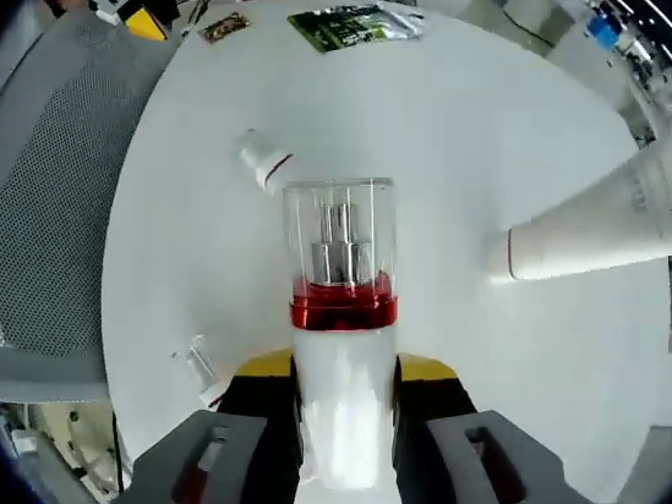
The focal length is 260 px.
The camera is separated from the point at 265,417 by 6.5 centimeters.
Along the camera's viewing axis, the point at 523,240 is 13.7 centimeters out.
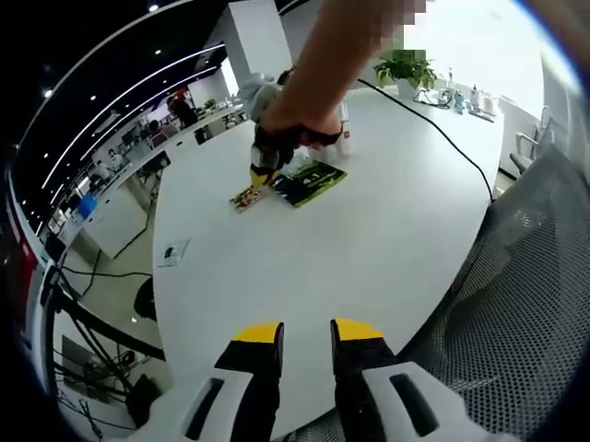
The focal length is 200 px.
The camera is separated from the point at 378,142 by 41.4 centimeters.
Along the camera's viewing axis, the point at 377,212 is 26.1 centimeters out.
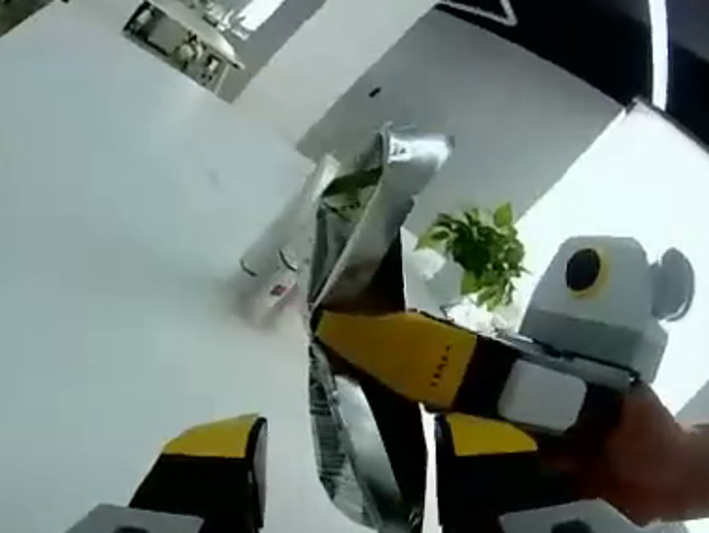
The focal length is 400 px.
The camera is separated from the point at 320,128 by 384.0 centimeters.
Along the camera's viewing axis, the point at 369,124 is 353.1 centimeters out.
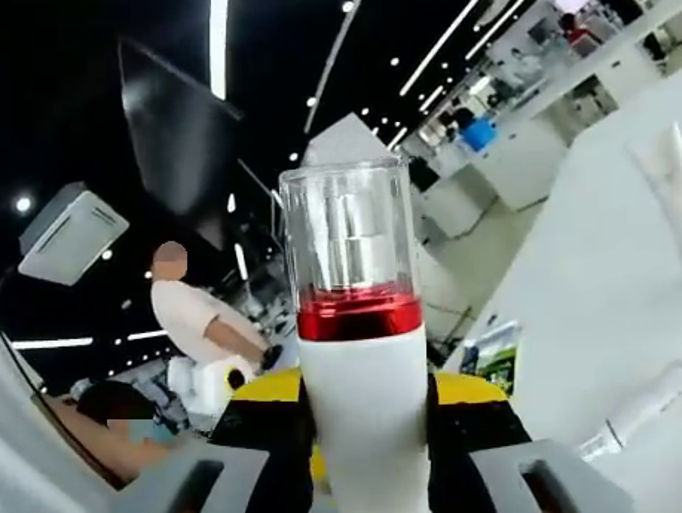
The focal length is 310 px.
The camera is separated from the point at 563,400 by 24.8 centimeters.
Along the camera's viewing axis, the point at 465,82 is 467.7 centimeters out.
